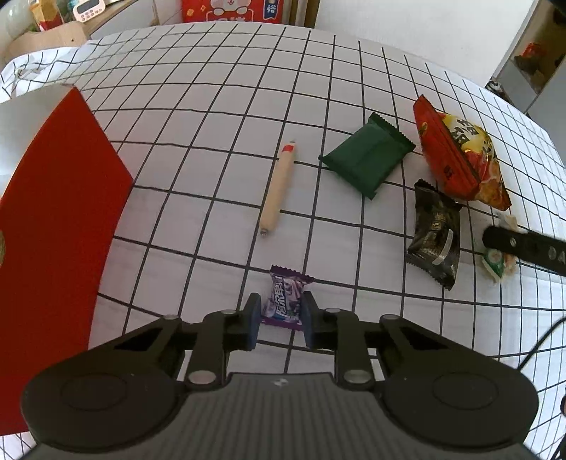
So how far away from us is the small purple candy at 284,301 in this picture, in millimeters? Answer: 156
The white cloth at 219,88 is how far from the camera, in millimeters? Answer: 243
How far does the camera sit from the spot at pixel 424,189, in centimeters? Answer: 18.2
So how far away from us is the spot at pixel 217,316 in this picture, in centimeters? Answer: 9.4
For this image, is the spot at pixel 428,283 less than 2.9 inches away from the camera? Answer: Nope
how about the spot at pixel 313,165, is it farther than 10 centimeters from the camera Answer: Yep
